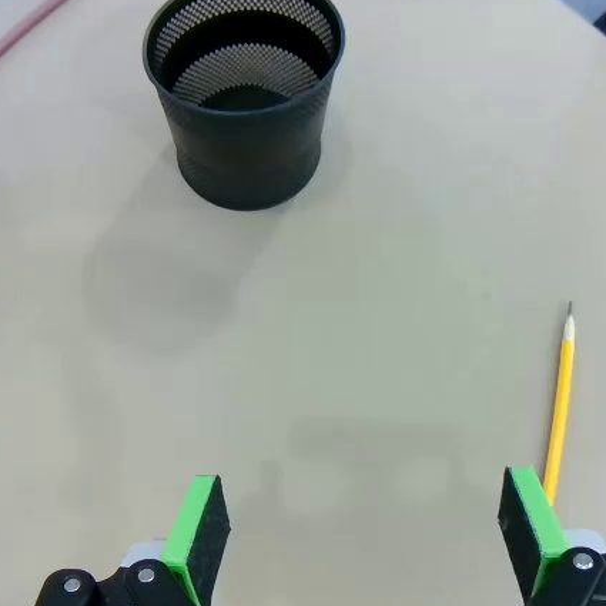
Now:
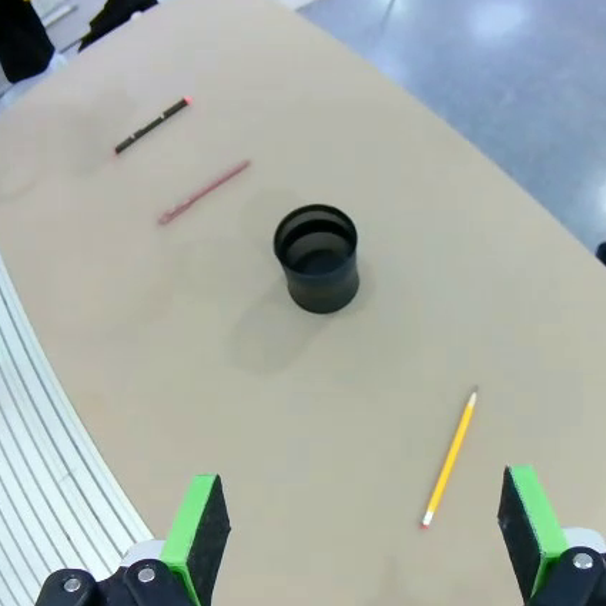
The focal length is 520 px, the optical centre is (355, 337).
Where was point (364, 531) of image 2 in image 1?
[429, 602]
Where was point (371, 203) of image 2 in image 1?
hidden
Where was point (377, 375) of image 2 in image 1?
[392, 311]
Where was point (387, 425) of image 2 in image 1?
[431, 404]
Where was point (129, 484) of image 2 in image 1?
out of view
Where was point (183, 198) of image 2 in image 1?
out of view
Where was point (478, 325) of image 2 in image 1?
[541, 193]
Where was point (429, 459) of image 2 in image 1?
[516, 449]
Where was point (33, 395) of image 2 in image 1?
out of view
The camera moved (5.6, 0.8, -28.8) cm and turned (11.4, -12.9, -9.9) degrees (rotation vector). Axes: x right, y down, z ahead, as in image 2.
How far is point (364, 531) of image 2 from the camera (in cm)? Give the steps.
In image 1: (429, 602)
Lens distortion: too large to triangulate
Estimated depth ≈ 50.1 cm
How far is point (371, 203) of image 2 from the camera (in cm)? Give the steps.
In image 1: hidden, so can't triangulate
Estimated depth ≈ 62.1 cm
